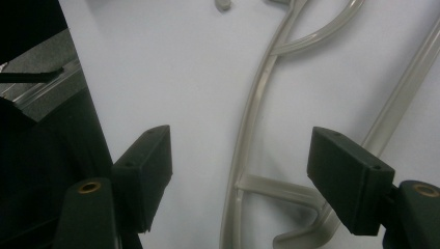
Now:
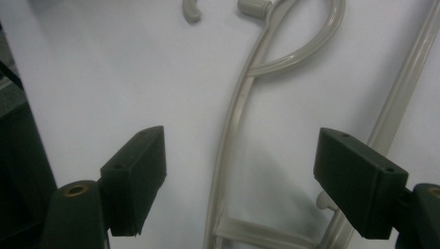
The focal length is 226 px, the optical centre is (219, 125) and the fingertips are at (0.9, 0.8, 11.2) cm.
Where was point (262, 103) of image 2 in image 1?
[284, 79]
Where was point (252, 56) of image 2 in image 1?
[276, 37]
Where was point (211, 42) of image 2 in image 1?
[239, 27]
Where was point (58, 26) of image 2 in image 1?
[110, 20]
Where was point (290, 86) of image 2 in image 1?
[311, 63]
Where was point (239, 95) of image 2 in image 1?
[263, 71]
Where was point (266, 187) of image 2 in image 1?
[280, 157]
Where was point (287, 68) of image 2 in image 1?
[310, 47]
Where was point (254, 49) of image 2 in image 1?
[278, 30]
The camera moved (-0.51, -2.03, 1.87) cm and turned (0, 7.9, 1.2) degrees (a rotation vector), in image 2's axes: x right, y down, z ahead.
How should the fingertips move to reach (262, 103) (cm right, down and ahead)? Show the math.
Match in image 1: (284, 79)
Lens distortion: small
Corrected for the turn = (284, 79) rotated by (0, -7.9, -1.2) degrees = (250, 79)
Disparity in y = 79 - 103 = -24 px
Pixels from centre = 79 - 125 = -46 px
Depth = (focal length * move down - pixels from centre * move ahead) / disparity = (226 * (-2.03) - (-46) * 1.87) / (-24) = (-458.78 - (-86.02)) / (-24) = -372.76 / (-24) = 15.5 cm
Right of the camera = (x - centre x) * depth / focal length = (262 - 219) * 15.5 / 226 = 2.9 cm
Down from the camera = (y - centre y) * depth / focal length = (103 - 125) * 15.5 / 226 = -1.5 cm
From the fingertips = (right, down, depth) - fingertips = (2.9, -1.5, 15.5) - (0.9, 0.8, 11.2) = (2.0, -2.3, 4.3) cm
Between the fingers? no
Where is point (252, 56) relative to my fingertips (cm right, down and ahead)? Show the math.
Match in image 1: (276, 37)
Lens distortion: small
Corrected for the turn = (276, 37) rotated by (0, -7.9, -1.2) degrees = (242, 38)
Disparity in y = 38 - 56 = -18 px
Pixels from centre = 38 - 125 = -87 px
Depth = (focal length * move down - pixels from centre * move ahead) / disparity = (226 * (-2.03) - (-87) * 1.87) / (-18) = (-458.78 - (-162.69)) / (-18) = -296.09 / (-18) = 16.4 cm
Right of the camera = (x - centre x) * depth / focal length = (252 - 219) * 16.4 / 226 = 2.4 cm
Down from the camera = (y - centre y) * depth / focal length = (56 - 125) * 16.4 / 226 = -5.0 cm
From the fingertips = (right, down, depth) - fingertips = (2.4, -5.0, 16.4) - (0.9, 0.8, 11.2) = (1.5, -5.8, 5.2) cm
Between the fingers? no
